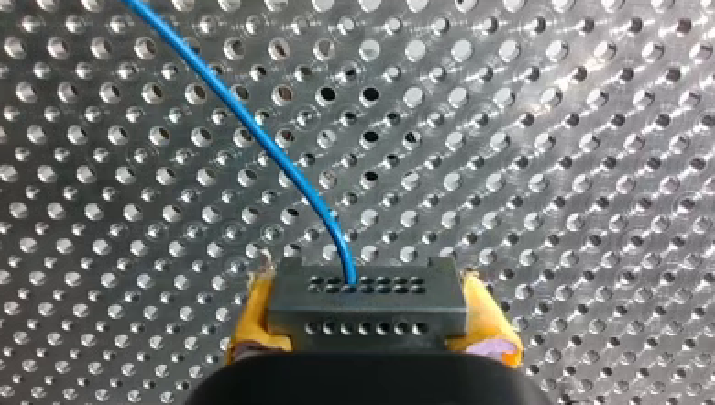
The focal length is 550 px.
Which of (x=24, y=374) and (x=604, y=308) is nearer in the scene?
(x=604, y=308)

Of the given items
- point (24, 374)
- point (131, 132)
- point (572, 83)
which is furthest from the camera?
point (24, 374)

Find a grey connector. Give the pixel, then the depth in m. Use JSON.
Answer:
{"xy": [365, 305], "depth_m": 0.110}

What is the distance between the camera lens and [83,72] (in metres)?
0.258

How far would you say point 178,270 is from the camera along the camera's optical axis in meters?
0.295

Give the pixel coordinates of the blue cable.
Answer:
[237, 101]

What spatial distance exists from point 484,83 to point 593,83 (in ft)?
0.154

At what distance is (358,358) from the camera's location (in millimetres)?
83

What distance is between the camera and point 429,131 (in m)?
0.257

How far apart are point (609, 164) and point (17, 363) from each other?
0.346m

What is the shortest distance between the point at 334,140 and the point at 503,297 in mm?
122

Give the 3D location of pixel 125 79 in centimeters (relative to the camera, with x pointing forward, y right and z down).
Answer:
(25.6, -10.6, -5.6)

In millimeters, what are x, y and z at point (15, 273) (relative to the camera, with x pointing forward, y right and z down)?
(301, -186, 39)

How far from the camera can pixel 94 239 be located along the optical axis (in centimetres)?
29.0

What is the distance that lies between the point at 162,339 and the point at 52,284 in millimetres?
66

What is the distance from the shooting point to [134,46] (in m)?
0.250

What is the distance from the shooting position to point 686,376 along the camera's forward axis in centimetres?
30.3

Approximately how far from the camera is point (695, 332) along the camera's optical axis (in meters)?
0.292

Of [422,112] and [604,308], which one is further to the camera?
[604,308]
